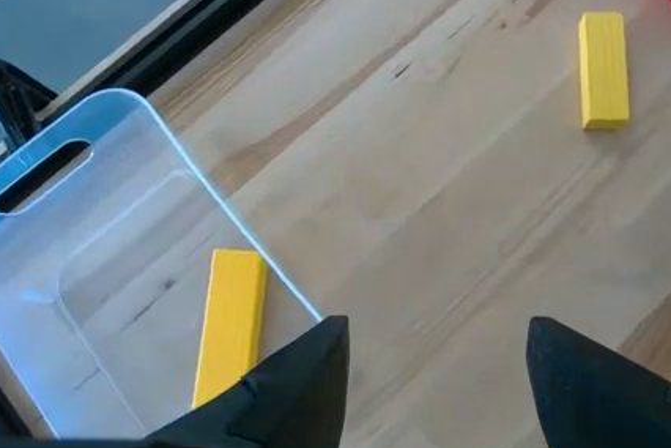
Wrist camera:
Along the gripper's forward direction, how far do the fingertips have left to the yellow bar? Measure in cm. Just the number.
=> 15.7
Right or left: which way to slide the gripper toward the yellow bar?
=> left
